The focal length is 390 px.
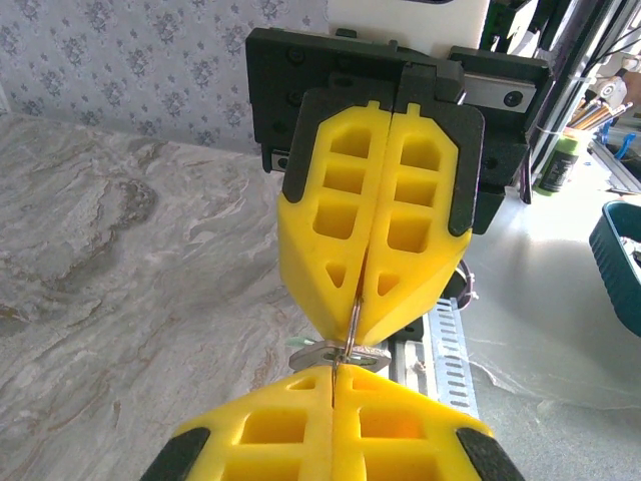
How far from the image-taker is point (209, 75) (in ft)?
2.268

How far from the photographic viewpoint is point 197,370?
0.373m

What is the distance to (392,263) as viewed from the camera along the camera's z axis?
97 millimetres

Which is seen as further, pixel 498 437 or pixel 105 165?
pixel 105 165

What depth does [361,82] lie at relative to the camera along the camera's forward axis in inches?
4.73

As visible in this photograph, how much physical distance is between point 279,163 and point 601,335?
0.496 metres

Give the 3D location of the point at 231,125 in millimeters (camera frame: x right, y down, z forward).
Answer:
(-178, -219, 746)

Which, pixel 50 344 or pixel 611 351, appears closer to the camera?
pixel 50 344

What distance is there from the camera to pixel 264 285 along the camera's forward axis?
0.466 m

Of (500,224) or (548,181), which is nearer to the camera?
(500,224)

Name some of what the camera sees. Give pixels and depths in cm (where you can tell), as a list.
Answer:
- key (322,353): 9.8 cm
- keyring (354,319)

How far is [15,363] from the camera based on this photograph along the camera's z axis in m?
0.352

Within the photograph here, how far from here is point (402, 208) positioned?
0.332 feet

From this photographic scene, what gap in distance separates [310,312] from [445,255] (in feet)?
0.126

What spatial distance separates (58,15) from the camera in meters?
0.654

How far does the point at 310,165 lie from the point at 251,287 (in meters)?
0.373

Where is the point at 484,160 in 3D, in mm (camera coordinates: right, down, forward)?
(59, -30, 146)

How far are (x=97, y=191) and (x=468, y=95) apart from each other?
22.06 inches
